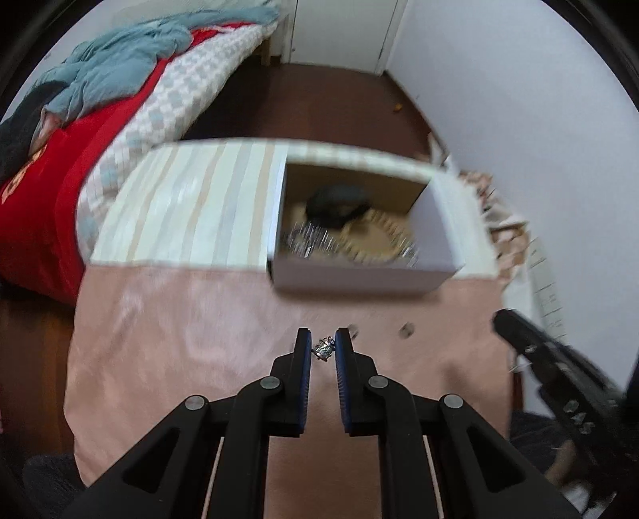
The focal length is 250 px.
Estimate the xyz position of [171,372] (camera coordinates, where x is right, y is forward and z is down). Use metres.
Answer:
(-0.142, 0.188, 0.097)

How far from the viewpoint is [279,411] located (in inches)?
2.57

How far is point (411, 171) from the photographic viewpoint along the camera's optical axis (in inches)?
14.06

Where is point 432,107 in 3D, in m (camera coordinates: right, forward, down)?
(0.674, 1.125, -0.988)

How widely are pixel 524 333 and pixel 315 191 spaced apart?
0.817 feet

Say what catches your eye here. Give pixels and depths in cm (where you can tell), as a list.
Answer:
- beaded bracelet [384,234]
- silver necklace [322,349]
- striped cloth [191,204]: 26.8 cm
- pink tabletop [179,344]: 20.1 cm

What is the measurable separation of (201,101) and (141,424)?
24.53 inches

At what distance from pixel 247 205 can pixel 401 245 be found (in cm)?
19.5

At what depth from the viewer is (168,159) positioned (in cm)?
29.7

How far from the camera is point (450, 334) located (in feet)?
0.822

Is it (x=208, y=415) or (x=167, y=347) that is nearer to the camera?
(x=208, y=415)

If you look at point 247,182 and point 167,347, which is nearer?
point 167,347

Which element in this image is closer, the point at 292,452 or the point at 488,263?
the point at 292,452

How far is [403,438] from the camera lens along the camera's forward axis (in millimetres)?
48

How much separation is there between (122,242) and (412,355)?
367 mm

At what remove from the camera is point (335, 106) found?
3.985ft

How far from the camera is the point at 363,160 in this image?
349mm

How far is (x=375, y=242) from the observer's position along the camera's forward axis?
28.4cm
